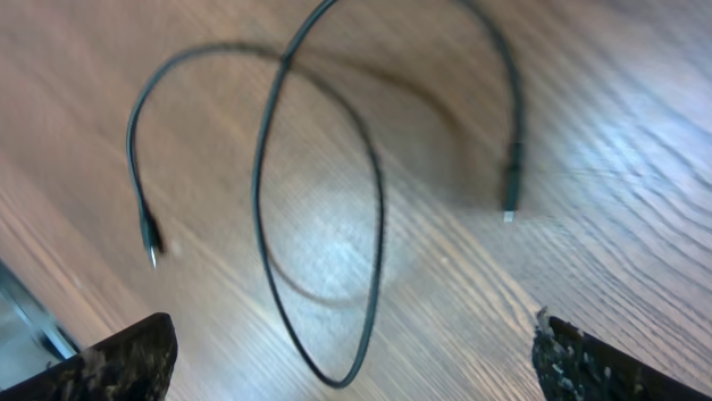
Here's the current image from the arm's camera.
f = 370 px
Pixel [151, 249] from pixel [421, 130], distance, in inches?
9.9 inches.
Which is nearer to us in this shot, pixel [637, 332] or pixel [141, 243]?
Pixel [637, 332].
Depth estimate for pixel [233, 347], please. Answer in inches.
12.6 inches.
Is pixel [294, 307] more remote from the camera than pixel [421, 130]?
Yes.
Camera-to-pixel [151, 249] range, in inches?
12.4 inches.
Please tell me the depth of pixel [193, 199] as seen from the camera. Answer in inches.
11.1 inches.
